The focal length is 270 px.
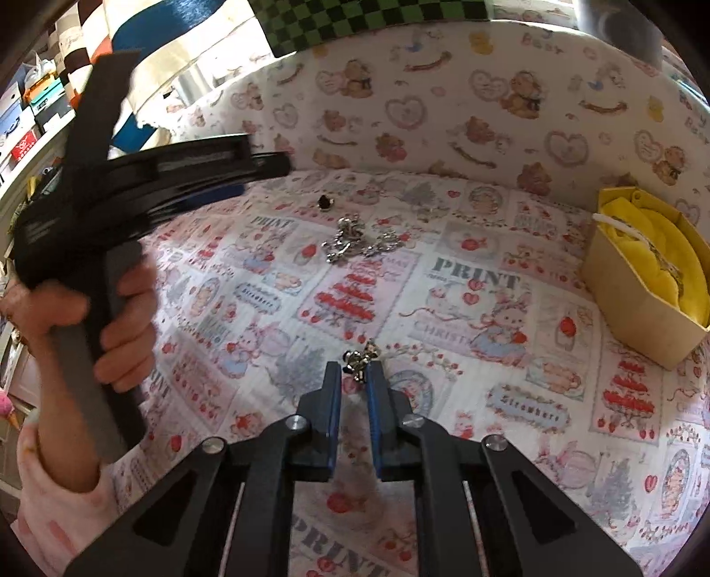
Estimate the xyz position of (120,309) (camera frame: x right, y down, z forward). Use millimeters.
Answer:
(-115, 5, 98)

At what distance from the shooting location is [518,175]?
0.575ft

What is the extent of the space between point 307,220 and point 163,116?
1.522 ft

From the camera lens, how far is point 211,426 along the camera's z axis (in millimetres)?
132

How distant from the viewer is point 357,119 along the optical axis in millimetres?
209

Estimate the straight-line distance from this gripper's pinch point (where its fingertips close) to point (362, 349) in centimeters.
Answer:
1.6

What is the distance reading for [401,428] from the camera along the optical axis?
7.6 cm

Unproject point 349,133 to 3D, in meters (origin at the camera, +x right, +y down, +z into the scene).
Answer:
(-0.004, -0.160, 0.227)

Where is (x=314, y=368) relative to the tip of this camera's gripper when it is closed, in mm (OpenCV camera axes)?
(-22, 0, 12)

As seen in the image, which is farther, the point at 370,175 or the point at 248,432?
the point at 370,175

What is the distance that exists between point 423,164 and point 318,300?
0.159 m

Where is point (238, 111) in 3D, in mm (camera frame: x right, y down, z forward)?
(-142, -231, 254)

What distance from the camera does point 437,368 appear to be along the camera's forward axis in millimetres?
124

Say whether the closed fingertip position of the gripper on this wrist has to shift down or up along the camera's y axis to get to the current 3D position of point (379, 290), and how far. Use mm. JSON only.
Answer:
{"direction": "up", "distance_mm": 42}

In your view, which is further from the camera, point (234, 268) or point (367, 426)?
point (234, 268)

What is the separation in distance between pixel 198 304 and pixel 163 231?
0.267 metres

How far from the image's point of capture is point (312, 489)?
10.2 centimetres

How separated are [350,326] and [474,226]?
11.1 centimetres

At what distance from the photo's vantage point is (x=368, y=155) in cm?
24.1

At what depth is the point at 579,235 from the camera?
14.4 centimetres

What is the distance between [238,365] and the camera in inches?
5.98

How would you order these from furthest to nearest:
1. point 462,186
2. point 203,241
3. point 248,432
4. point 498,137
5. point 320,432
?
point 203,241 → point 462,186 → point 498,137 → point 248,432 → point 320,432

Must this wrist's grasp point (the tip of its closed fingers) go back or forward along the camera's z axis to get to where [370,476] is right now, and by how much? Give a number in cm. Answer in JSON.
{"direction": "back", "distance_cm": 2.9}

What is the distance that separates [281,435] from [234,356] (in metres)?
0.102

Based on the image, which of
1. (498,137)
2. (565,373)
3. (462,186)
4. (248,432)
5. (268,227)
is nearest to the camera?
(565,373)

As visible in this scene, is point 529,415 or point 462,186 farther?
point 462,186

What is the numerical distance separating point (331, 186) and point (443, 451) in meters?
0.241
